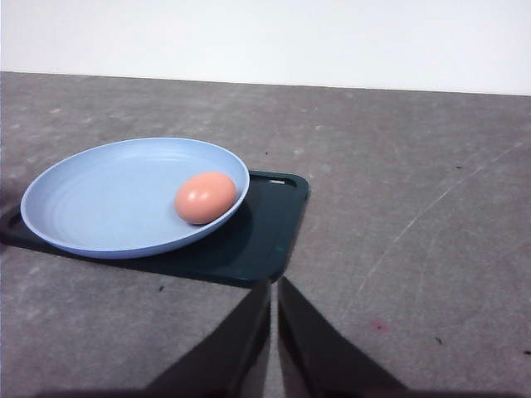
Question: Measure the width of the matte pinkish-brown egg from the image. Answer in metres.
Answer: The breadth of the matte pinkish-brown egg is about 0.055 m.

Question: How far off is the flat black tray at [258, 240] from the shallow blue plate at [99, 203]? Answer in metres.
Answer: The 3D distance between the shallow blue plate and the flat black tray comes to 0.161 m.

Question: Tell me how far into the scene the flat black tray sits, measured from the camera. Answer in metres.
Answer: The depth of the flat black tray is 0.320 m.

